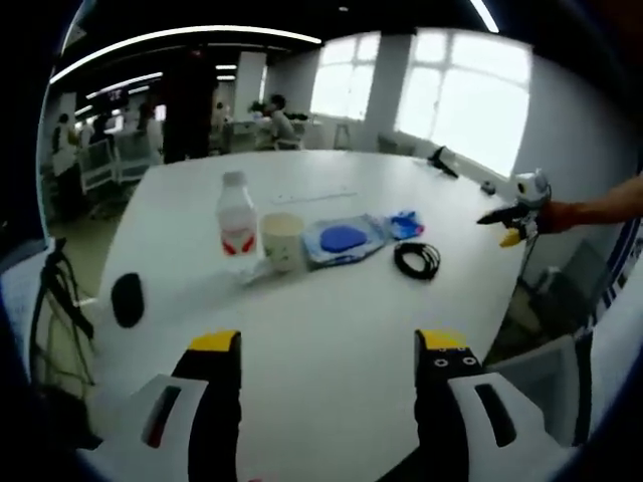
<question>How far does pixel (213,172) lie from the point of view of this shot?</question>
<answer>27.2 inches</answer>
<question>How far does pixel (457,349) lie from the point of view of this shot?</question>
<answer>3.2 inches</answer>
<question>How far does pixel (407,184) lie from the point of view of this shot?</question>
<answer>35.9 inches</answer>
